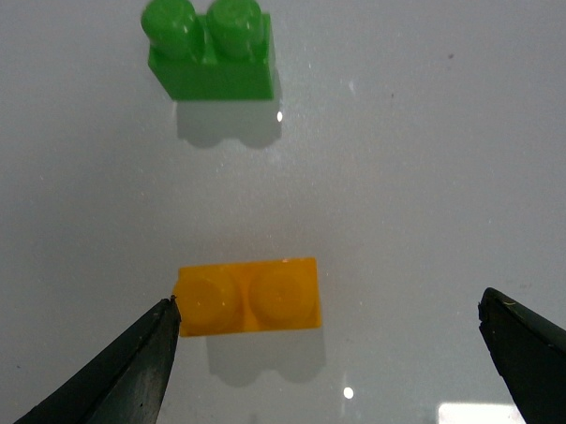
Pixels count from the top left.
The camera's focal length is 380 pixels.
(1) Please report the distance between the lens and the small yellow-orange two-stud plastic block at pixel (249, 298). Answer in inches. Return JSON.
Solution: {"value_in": 6.1}
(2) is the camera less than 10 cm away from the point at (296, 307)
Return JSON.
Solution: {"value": false}
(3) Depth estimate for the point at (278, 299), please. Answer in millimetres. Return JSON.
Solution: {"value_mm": 152}
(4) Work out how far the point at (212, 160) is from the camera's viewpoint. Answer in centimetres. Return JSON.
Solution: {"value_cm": 23.5}
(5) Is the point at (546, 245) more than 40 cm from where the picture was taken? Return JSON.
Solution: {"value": false}
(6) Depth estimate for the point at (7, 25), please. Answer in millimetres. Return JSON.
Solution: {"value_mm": 265}
